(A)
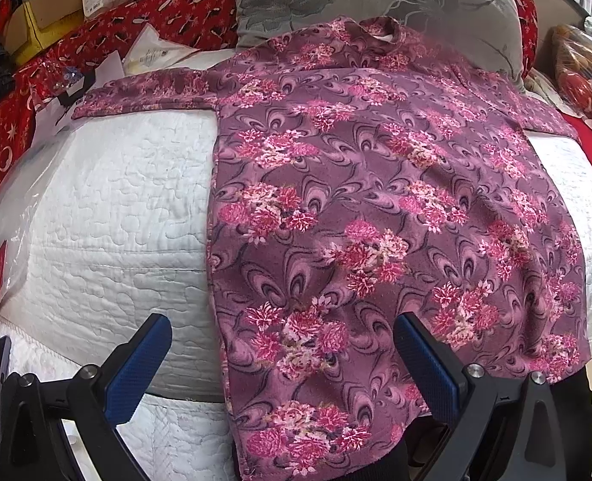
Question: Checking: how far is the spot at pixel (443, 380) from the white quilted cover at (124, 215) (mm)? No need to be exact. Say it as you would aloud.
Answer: two hundred seventy-seven millimetres

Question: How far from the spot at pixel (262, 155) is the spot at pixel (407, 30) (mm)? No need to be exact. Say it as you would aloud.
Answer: four hundred six millimetres

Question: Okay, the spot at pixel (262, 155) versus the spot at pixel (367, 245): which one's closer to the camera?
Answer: the spot at pixel (367, 245)

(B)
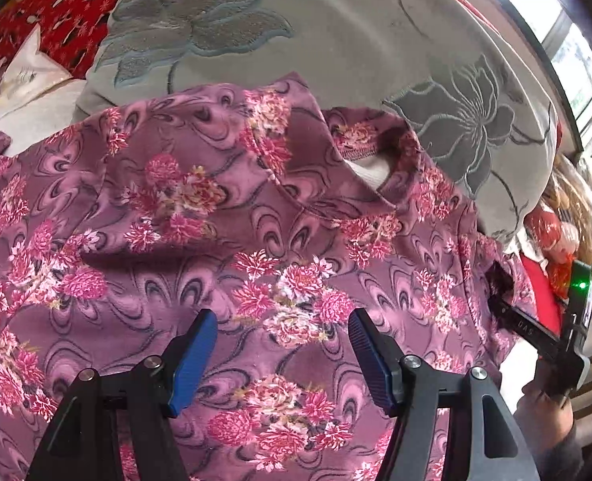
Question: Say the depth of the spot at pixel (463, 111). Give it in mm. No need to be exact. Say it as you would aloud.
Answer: one hundred seventy-two millimetres

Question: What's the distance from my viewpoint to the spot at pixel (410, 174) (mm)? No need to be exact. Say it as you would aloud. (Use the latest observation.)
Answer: two hundred six millimetres

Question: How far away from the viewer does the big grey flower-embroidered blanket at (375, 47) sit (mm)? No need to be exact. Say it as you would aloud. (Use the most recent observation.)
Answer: one hundred forty millimetres

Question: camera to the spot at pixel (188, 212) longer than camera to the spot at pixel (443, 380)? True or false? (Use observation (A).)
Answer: true

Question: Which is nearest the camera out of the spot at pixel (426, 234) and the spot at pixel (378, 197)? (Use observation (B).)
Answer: the spot at pixel (378, 197)

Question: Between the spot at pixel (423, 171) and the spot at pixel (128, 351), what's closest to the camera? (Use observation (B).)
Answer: the spot at pixel (128, 351)

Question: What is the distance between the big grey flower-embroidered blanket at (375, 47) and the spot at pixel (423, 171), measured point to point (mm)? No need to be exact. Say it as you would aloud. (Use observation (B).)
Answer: one hundred twenty-one millimetres

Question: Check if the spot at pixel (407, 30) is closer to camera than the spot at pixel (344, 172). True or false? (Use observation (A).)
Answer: false

